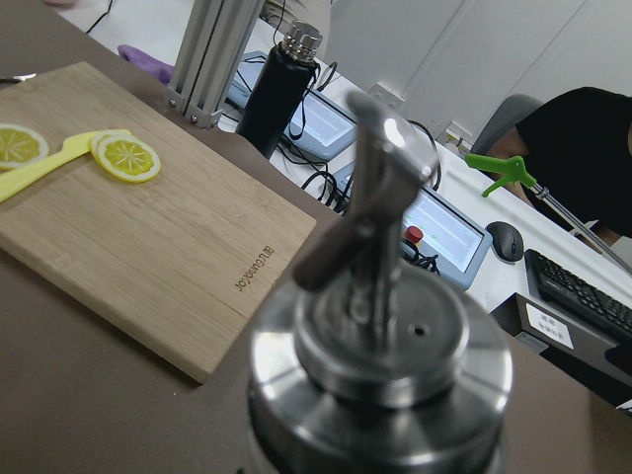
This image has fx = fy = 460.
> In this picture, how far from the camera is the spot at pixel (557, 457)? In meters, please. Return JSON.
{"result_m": 0.472}
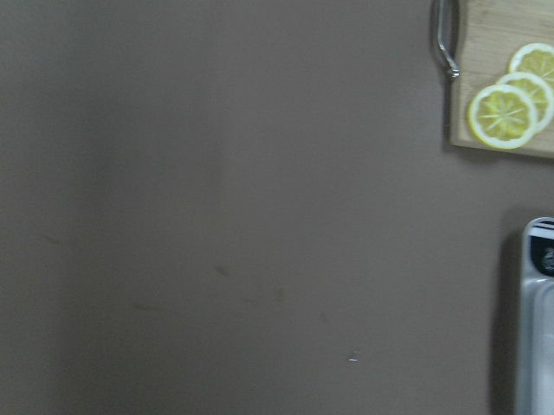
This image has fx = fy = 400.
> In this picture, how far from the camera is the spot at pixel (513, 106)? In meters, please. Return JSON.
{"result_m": 0.353}
